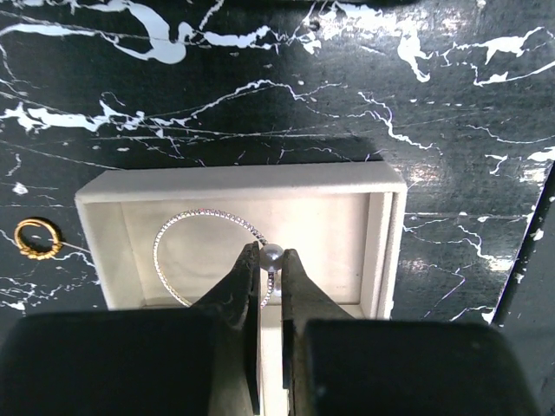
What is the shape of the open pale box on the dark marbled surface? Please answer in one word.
Rectangular

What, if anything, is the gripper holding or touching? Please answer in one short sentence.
The gripper appears to be holding a thin, silvery bracelet-like loop by its round bead.

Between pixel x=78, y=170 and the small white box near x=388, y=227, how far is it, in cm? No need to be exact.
~15 cm

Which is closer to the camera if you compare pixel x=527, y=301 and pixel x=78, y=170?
pixel x=78, y=170

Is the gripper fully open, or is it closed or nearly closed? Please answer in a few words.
Closed or nearly closed.

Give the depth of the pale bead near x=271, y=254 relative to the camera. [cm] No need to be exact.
~14 cm

